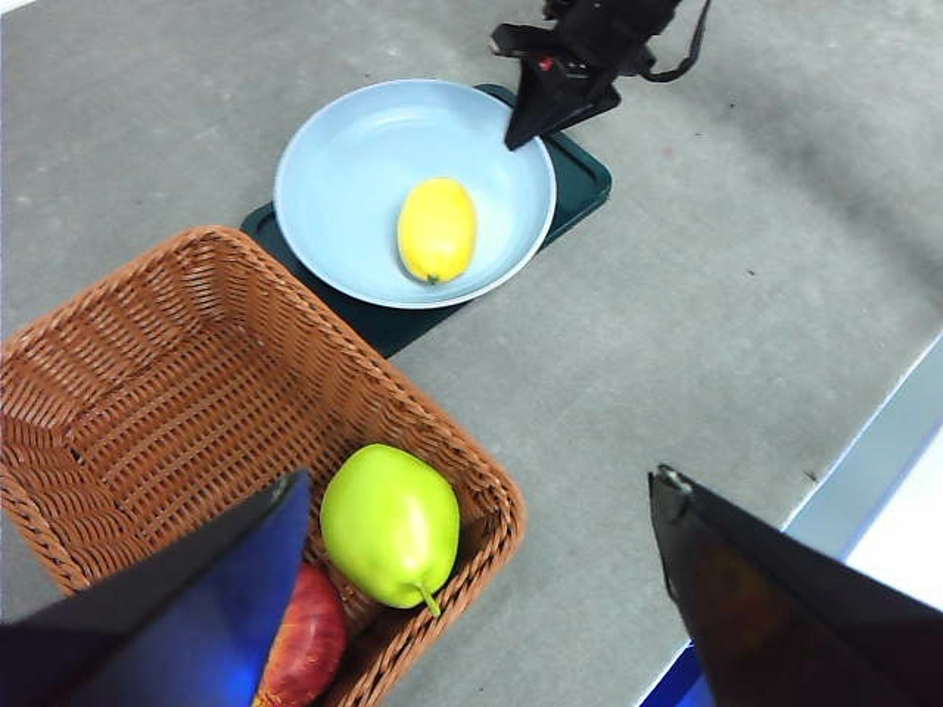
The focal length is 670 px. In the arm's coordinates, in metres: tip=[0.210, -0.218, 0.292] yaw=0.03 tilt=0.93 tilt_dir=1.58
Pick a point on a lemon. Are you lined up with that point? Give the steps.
Lemon: pixel (436, 227)
Going straight down, the gripper lands at: (471, 680)
Error right in the picture ≈ -0.026 m
Error up in the picture ≈ 0.281 m
Picture right, in the arm's axes = (cos(yaw), sin(yaw)) = (cos(0.03), sin(0.03)) = (1.000, 0.030)
Picture up, in the arm's axes = (-sin(yaw), cos(yaw)) = (-0.030, 1.000)
Move = error right * picture right + error up * picture up = -0.026 * (1.000, 0.030) + 0.281 * (-0.030, 1.000) = (-0.034, 0.280) m
Target = tip + move = (0.210, -0.218) + (-0.034, 0.280) = (0.176, 0.062) m
Distance to move = sqrt((-0.034)^2 + 0.280^2) = 0.282 m
Lined up (within 0.02 m)? 0.282 >= 0.02, so no
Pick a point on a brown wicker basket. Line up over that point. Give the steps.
Brown wicker basket: pixel (195, 379)
Going straight down, the gripper lands at: (471, 680)
Error right in the picture ≈ -0.184 m
Error up in the picture ≈ 0.179 m
Picture right, in the arm's axes = (cos(yaw), sin(yaw)) = (cos(0.03), sin(0.03)) = (1.000, 0.030)
Picture up, in the arm's axes = (-sin(yaw), cos(yaw)) = (-0.030, 1.000)
Move = error right * picture right + error up * picture up = -0.184 * (1.000, 0.030) + 0.179 * (-0.030, 1.000) = (-0.189, 0.173) m
Target = tip + move = (0.210, -0.218) + (-0.189, 0.173) = (0.021, -0.045) m
Distance to move = sqrt((-0.189)^2 + 0.173^2) = 0.256 m
Lined up already (within 0.02 m)? 0.256 >= 0.02, so no
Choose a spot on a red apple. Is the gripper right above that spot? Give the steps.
Red apple: pixel (310, 644)
Going straight down, the gripper lands at: (471, 680)
Error right in the picture ≈ -0.078 m
Error up in the picture ≈ 0.009 m
Picture right, in the arm's axes = (cos(yaw), sin(yaw)) = (cos(0.03), sin(0.03)) = (1.000, 0.030)
Picture up, in the arm's axes = (-sin(yaw), cos(yaw)) = (-0.030, 1.000)
Move = error right * picture right + error up * picture up = -0.078 * (1.000, 0.030) + 0.009 * (-0.030, 1.000) = (-0.078, 0.007) m
Target = tip + move = (0.210, -0.218) + (-0.078, 0.007) = (0.132, -0.211) m
Distance to move = sqrt((-0.078)^2 + 0.007^2) = 0.078 m
Lined up (within 0.02 m)? 0.078 >= 0.02, so no
